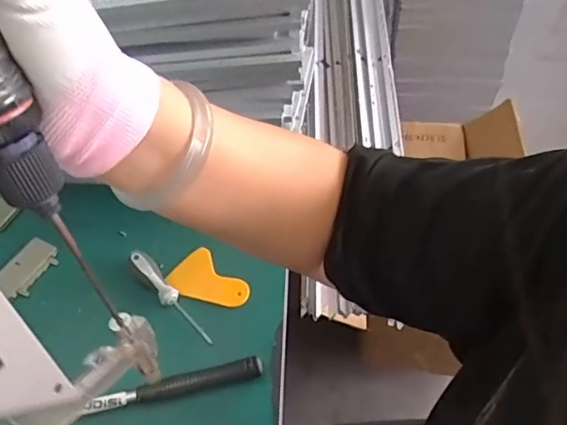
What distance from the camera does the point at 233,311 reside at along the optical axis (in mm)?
626

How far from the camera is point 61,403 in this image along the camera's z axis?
0.775 feet

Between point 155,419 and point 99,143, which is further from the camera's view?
point 155,419

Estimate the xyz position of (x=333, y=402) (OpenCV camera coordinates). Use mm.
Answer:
(126, 474, 1319)

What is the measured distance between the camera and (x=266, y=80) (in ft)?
1.832

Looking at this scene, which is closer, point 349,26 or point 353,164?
point 353,164

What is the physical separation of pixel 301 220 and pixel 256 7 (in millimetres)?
242

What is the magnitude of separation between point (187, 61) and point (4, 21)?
345 millimetres

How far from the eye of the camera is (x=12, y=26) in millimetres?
197

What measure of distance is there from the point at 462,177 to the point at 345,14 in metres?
0.990

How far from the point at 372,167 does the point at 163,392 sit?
33.7 cm

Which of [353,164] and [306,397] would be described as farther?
[306,397]

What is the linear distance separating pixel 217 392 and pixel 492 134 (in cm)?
96.4

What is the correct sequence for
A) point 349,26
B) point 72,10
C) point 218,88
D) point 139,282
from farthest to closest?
point 349,26 > point 139,282 > point 218,88 > point 72,10

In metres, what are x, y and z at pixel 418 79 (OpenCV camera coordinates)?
(0.419, -0.411, 1.636)

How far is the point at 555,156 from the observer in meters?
0.290

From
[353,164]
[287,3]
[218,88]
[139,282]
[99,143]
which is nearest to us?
[99,143]

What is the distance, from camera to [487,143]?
4.143ft

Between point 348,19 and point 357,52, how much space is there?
12.7 centimetres

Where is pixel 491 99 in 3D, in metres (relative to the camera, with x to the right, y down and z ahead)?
(0.671, -0.365, 1.710)

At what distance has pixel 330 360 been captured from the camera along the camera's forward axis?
1.324 meters

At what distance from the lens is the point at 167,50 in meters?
0.522

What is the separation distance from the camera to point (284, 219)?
35.6cm
